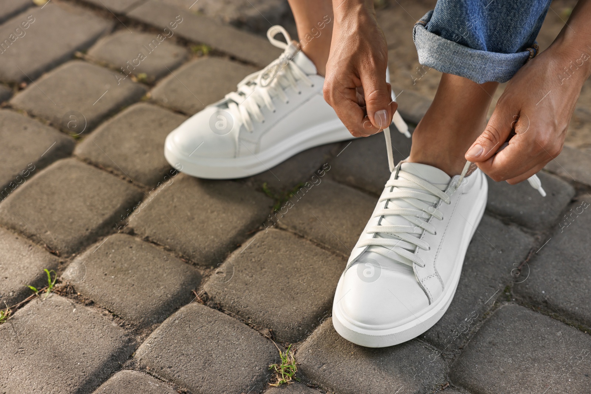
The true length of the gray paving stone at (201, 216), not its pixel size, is 151 mm.
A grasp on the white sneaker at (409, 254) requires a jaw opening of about 99 mm.
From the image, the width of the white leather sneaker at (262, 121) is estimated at 103 mm.
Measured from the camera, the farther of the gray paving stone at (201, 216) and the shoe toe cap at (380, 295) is the gray paving stone.
